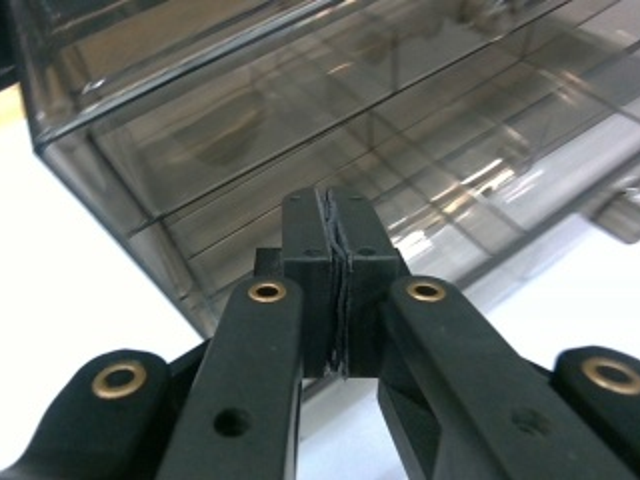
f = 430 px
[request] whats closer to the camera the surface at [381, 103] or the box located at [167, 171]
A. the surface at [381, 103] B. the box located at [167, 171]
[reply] B
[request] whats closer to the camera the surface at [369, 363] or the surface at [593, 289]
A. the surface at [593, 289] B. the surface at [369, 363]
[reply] B
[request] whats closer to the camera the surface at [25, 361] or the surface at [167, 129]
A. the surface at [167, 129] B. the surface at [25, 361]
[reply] A
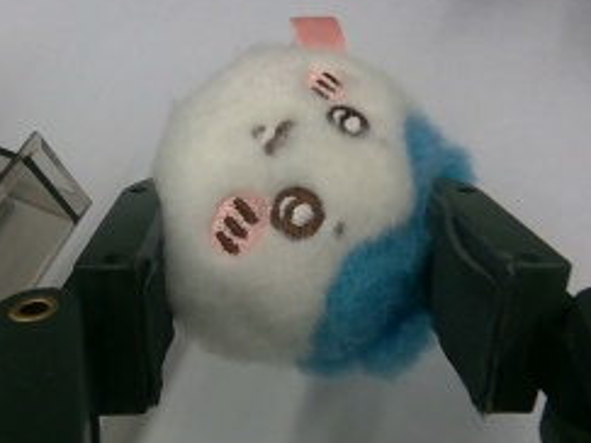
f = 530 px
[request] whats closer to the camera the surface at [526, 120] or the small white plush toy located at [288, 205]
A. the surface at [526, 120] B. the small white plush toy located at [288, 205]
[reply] B
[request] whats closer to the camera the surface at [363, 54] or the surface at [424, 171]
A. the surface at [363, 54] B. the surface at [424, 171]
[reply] B
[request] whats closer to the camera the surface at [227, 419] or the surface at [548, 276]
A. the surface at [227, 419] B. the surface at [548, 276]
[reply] B
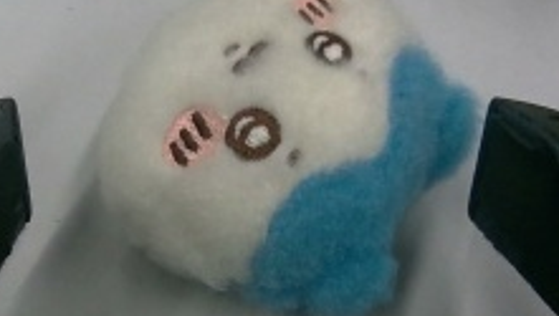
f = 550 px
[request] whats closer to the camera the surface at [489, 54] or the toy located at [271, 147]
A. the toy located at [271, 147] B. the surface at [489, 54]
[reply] A
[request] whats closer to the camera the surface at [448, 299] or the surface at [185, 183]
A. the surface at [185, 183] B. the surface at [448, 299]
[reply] A
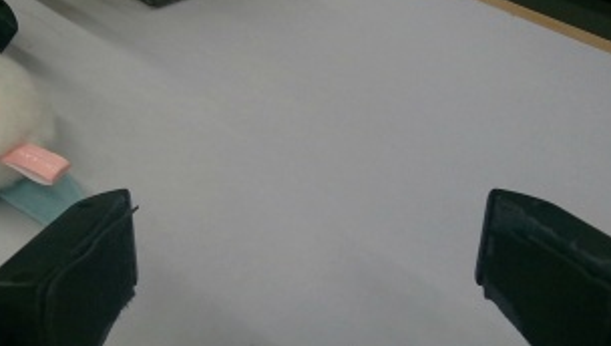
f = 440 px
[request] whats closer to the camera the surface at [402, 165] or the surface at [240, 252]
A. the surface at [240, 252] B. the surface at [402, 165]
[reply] A
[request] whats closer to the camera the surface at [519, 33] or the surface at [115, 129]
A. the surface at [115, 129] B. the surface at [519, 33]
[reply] A
